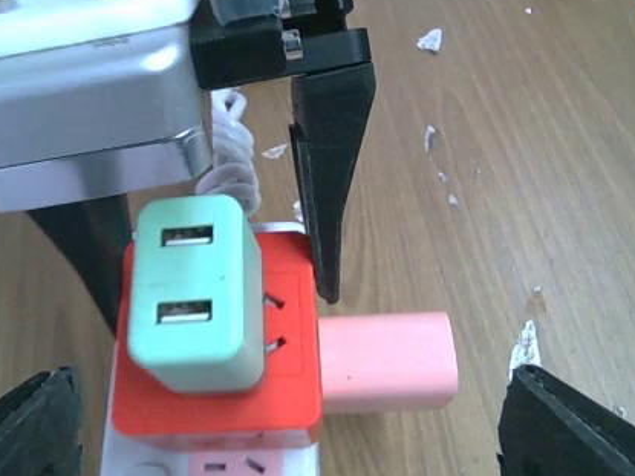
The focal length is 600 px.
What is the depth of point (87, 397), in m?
0.257
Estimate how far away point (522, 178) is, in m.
0.290
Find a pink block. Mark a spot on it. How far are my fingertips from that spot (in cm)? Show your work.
Where the fingertips would meet: at (288, 407), depth ≈ 9.5 cm
Pink block: at (383, 361), depth ≈ 18.1 cm
Forward = object depth - fingertip depth = 18.1 - 9.5 = 8.6 cm
Right of the fingertips ≈ 2.9 cm
Down from the fingertips ≈ 1.7 cm
Distance = √(forward² + right² + down²) = √(8.6² + 2.9² + 1.7²) = 9.2 cm
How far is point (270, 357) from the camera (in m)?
0.170
